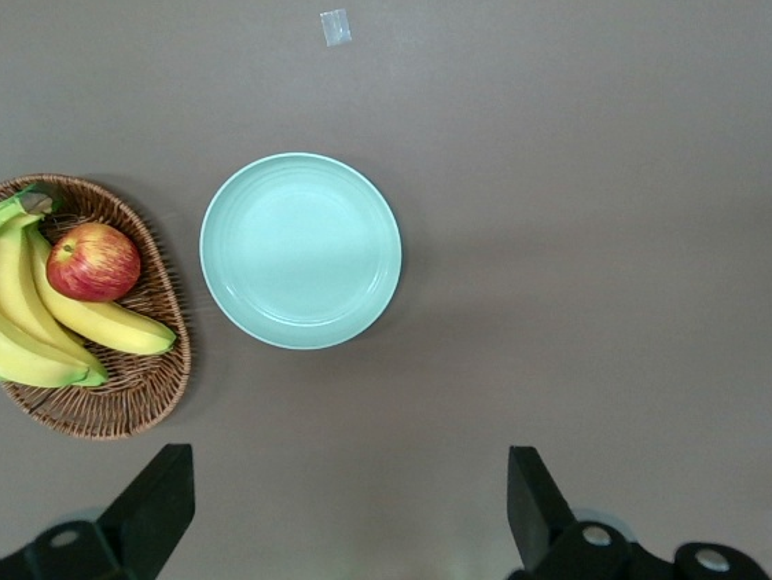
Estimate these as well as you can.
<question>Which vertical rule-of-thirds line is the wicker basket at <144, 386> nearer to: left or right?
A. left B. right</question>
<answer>A</answer>
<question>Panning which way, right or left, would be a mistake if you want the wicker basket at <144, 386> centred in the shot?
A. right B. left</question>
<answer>A</answer>
